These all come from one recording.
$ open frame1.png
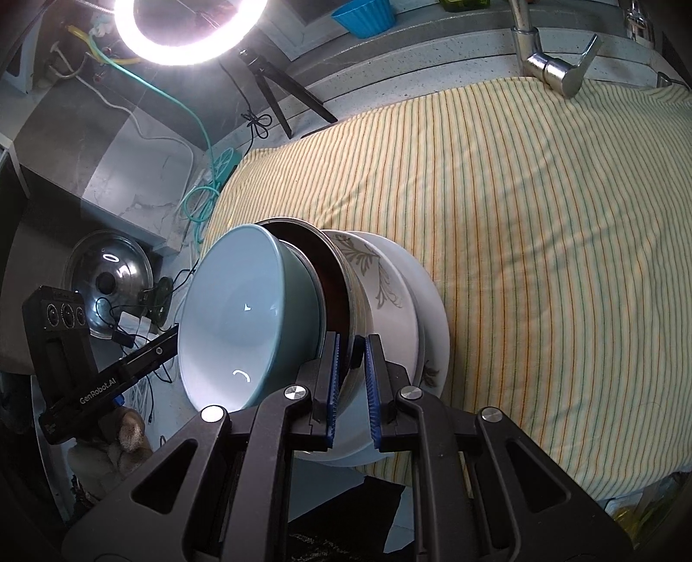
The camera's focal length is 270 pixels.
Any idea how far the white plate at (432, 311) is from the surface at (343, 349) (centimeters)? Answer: Approximately 8 cm.
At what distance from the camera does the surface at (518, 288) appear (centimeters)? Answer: Approximately 17 cm.
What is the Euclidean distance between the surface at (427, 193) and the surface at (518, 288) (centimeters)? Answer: Approximately 12 cm.
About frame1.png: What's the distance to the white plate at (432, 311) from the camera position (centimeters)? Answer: Approximately 17 cm.
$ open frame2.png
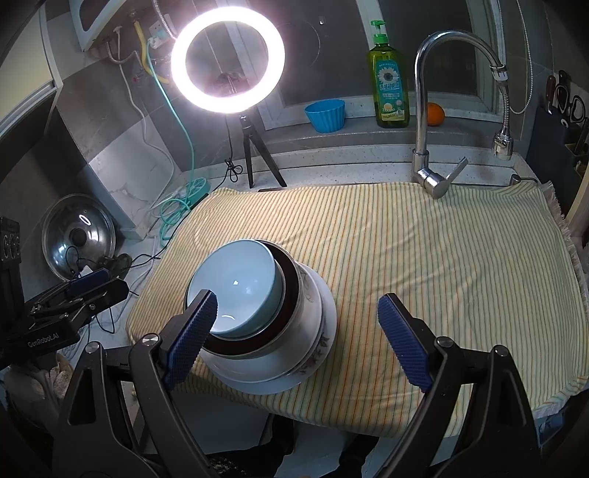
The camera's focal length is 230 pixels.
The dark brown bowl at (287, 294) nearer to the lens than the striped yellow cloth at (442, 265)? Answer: Yes.
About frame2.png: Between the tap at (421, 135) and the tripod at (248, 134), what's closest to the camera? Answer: The tap.
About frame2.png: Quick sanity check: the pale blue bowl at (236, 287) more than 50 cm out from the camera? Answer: No.
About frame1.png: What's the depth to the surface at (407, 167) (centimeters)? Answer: Approximately 26 cm.
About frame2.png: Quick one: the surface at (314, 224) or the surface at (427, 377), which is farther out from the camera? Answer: The surface at (314, 224).
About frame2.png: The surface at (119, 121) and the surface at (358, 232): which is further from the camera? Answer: The surface at (119, 121).
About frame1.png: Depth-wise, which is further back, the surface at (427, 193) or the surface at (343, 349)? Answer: The surface at (427, 193).
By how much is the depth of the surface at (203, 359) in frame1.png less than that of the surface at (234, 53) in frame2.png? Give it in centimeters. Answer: 34 cm.
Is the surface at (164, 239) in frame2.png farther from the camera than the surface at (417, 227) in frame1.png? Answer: Yes.
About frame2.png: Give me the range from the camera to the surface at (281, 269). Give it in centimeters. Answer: Approximately 23 cm.
